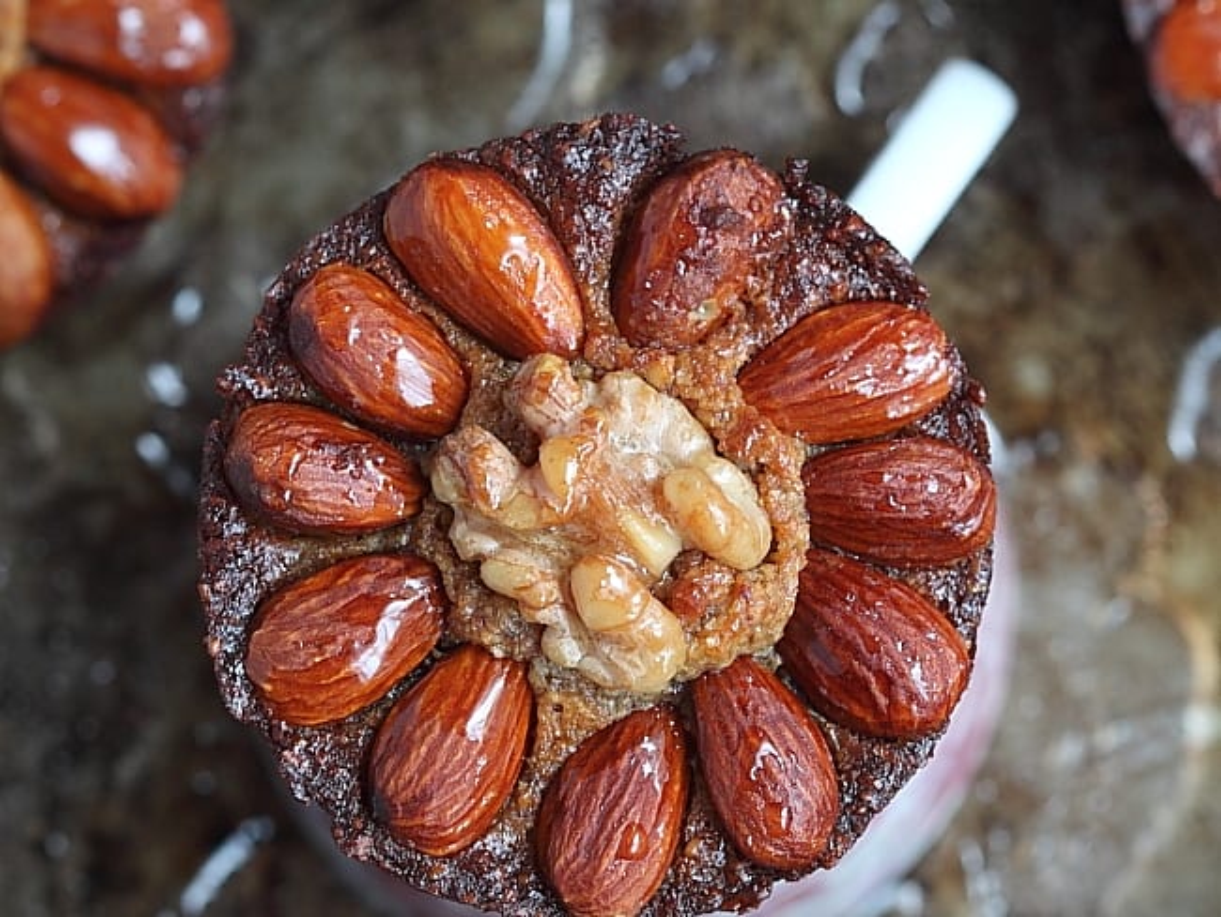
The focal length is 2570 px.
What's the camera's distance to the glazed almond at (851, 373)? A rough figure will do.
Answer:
28 cm
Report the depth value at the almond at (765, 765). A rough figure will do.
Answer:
28 cm
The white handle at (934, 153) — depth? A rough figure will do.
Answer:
32 cm
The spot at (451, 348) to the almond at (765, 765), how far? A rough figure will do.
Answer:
6 cm
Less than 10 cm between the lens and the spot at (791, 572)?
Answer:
no
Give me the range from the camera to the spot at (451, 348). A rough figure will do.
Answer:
29 cm
